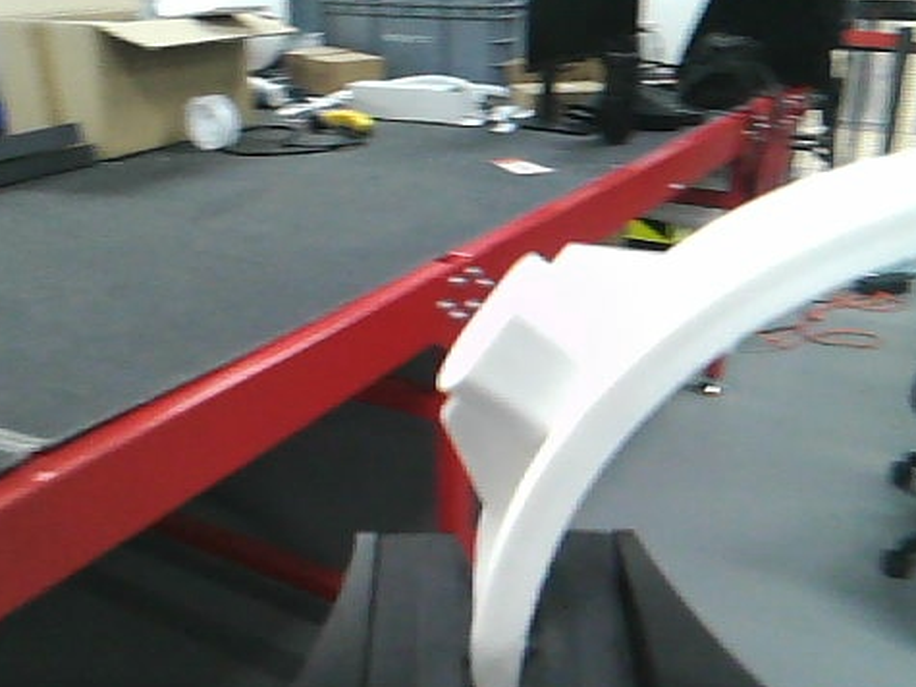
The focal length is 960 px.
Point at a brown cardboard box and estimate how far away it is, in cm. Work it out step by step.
Position in the image: (321, 70)
Edges: (286, 70), (384, 70)
Size in the image = 384 − 286 = 98 px
Real size ≈ 24.7 cm
Depth = focal length × real size / size in the image = 960 × 24.7 / 98 = 242.0 cm
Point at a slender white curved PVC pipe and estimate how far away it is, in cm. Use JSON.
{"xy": [585, 336], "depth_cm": 10.4}
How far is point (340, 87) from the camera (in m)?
2.378
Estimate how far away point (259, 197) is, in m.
1.579
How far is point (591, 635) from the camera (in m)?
0.094
